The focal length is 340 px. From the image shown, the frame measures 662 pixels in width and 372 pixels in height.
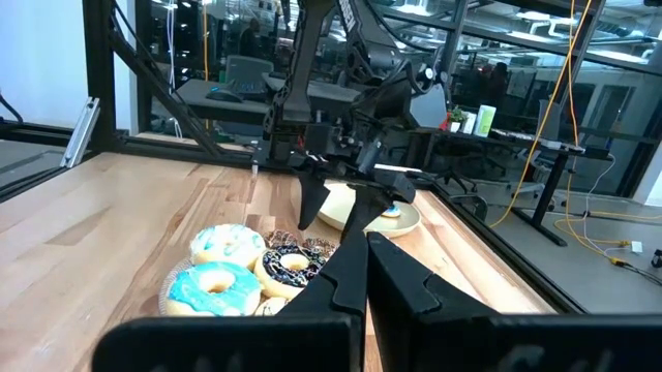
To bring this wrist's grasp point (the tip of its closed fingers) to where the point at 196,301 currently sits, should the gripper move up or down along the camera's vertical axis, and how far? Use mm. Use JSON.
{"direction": "down", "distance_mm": 81}

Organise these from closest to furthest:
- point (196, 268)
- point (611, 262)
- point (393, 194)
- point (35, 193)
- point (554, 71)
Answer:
point (196, 268) → point (393, 194) → point (35, 193) → point (611, 262) → point (554, 71)

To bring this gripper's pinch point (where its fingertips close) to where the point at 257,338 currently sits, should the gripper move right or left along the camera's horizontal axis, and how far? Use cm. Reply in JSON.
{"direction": "left", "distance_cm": 1.9}

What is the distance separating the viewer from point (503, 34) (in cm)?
354.7

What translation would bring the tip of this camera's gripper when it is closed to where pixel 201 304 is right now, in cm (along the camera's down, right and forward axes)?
(8.3, -12.7, 18.0)

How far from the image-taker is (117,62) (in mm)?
708

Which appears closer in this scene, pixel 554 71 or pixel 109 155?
pixel 109 155

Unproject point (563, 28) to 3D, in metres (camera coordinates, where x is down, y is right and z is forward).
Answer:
(-1.687, 2.411, 3.531)

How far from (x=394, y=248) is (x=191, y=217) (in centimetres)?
47.3

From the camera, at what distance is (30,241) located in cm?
38.5

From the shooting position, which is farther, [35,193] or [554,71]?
[554,71]

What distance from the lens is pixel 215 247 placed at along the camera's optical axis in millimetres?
366

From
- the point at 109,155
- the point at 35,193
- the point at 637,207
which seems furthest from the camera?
the point at 637,207

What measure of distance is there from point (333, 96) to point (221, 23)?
2.546 meters

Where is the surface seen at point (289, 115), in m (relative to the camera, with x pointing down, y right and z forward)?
(-0.145, -0.095, 0.680)

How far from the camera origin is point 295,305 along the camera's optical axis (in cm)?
6.1

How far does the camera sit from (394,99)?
393 mm

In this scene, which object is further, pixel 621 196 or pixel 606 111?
pixel 621 196

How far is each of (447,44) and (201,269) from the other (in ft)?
12.535

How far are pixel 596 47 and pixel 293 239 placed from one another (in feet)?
15.526

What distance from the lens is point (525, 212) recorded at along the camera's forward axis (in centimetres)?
333.1

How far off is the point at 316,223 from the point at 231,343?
1.701 feet

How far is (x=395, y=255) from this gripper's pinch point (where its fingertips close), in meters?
0.025

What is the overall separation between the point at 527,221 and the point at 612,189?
191.8 cm

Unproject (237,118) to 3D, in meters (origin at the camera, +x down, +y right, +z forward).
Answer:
(-0.236, -0.339, 1.153)

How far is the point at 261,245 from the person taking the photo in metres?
0.396

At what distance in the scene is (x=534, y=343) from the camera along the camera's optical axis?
3.6 cm
